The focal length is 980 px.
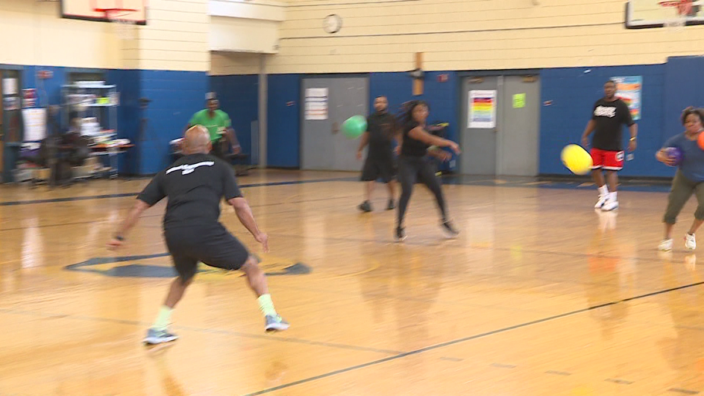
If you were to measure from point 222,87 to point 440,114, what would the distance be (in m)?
6.89

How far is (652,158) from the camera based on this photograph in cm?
2250

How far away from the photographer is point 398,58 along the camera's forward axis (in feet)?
84.2

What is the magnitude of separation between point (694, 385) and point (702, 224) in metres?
9.17

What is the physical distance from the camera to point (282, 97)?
27656 millimetres

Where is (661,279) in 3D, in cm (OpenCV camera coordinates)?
(301, 79, 952)

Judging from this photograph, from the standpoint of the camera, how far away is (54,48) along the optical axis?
21516 millimetres

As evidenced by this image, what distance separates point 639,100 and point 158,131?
37.1ft

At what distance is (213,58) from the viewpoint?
28141mm

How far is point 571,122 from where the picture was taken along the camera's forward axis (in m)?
23.5

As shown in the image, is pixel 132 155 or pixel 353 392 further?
pixel 132 155

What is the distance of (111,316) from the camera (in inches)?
303

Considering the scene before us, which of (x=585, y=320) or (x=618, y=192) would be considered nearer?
(x=585, y=320)

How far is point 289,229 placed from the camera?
13562 mm

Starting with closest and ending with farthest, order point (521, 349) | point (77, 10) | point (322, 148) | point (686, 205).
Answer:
point (521, 349), point (686, 205), point (77, 10), point (322, 148)

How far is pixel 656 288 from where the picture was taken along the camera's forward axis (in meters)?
9.00

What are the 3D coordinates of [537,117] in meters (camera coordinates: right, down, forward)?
(4.56, -1.97, 24.02)

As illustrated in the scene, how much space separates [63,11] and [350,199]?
26.2 ft

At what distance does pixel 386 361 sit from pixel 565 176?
18186 millimetres

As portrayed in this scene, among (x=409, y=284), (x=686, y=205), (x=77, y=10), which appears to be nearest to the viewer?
(x=409, y=284)

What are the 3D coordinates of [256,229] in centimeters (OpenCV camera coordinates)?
(-67, 22, 679)

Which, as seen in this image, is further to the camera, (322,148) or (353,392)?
(322,148)

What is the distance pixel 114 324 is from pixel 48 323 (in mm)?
499
